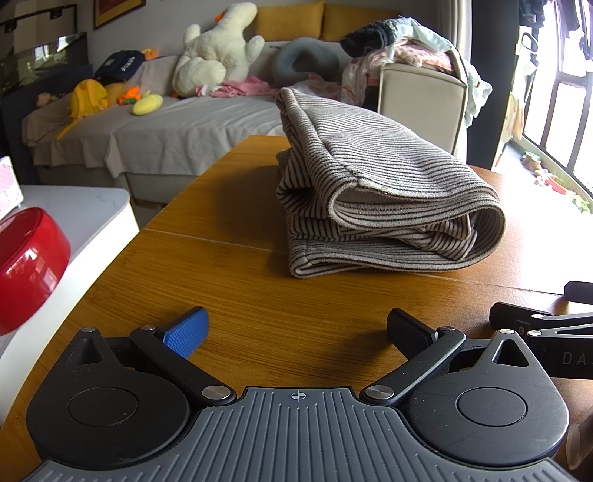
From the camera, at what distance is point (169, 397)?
5.7 cm

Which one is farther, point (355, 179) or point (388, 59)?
point (388, 59)

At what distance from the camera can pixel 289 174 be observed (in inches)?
6.40

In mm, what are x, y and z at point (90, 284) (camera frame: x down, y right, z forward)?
(72, -382, 407)

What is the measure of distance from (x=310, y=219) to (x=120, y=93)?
6.254ft

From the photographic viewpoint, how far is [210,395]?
61 mm

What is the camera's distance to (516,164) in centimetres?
211.3

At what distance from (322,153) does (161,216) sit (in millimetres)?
168

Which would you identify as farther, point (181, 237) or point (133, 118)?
point (133, 118)

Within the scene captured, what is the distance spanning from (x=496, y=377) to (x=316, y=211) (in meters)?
0.134

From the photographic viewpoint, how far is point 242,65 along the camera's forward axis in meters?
1.112

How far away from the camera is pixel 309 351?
0.142 meters

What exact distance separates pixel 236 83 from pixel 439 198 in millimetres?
1253

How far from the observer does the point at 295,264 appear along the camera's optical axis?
0.175m

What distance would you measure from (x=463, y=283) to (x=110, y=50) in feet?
8.742

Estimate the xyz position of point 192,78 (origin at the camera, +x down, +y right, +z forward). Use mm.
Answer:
(-862, -537, 1175)

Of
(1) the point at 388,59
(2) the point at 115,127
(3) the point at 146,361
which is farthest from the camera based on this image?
(2) the point at 115,127

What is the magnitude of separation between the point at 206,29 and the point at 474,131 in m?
1.622

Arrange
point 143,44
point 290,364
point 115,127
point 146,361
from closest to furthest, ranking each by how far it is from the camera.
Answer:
1. point 146,361
2. point 290,364
3. point 115,127
4. point 143,44

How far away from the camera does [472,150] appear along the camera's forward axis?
1054 millimetres

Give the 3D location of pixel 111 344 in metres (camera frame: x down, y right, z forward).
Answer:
(0.037, -0.069, 0.082)

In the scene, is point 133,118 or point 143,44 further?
point 143,44

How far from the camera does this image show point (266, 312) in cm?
16.2
